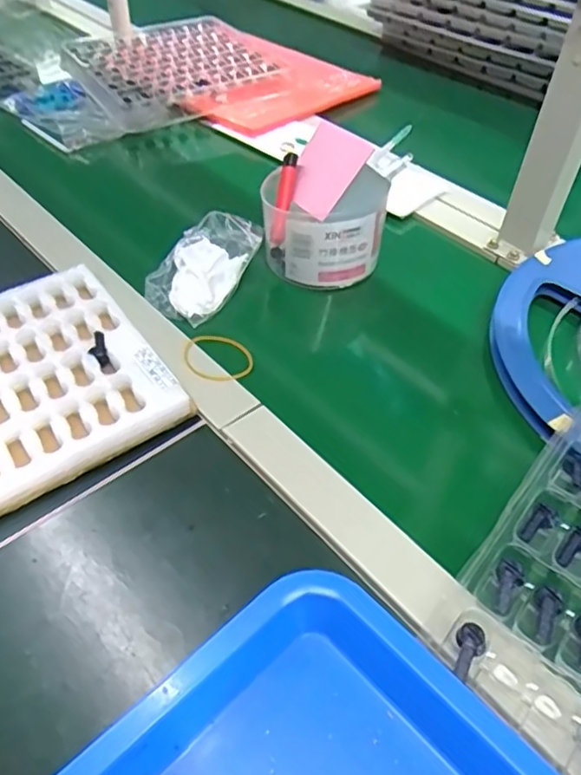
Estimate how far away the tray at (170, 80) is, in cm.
85.9
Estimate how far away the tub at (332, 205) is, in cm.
56.5
